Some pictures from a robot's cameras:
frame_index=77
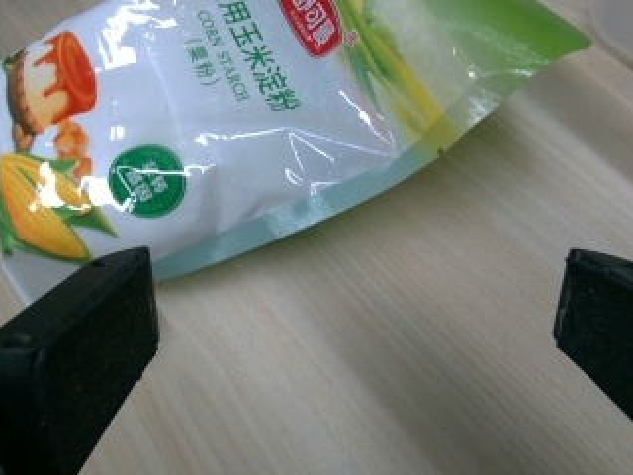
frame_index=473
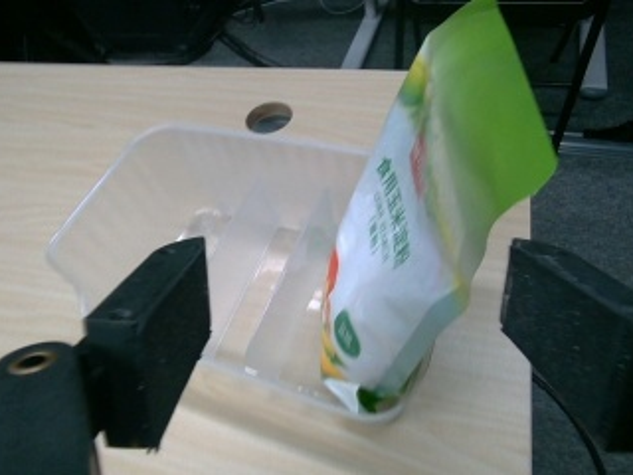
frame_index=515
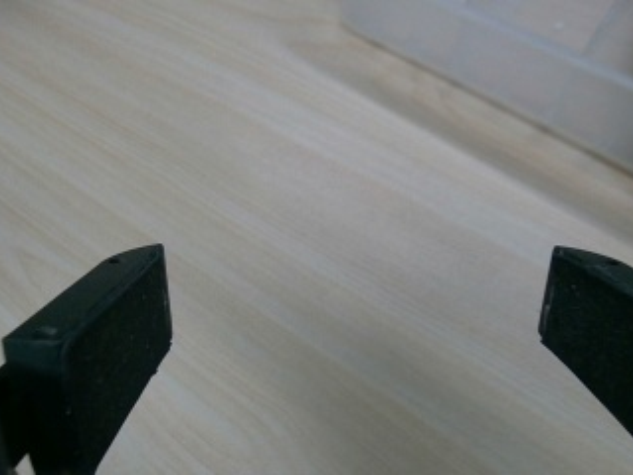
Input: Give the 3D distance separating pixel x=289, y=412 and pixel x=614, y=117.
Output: Close to 18.4cm.
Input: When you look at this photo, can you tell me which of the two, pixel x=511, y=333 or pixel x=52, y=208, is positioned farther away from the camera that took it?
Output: Pixel x=52, y=208 is more distant.
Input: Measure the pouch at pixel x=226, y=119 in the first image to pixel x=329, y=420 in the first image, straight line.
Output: It comes to 11.0cm.
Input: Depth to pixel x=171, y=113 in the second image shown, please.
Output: Estimated at 47.9cm.
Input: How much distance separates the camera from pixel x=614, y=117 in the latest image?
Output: Roughly 18.3cm.
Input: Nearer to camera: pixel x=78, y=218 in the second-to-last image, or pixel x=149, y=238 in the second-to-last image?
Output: Pixel x=78, y=218 in the second-to-last image.
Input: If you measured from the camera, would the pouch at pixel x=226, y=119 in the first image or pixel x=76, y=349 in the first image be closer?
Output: Looks like pixel x=76, y=349 in the first image.
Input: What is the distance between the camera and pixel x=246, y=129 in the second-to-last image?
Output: Estimated at 44.3cm.
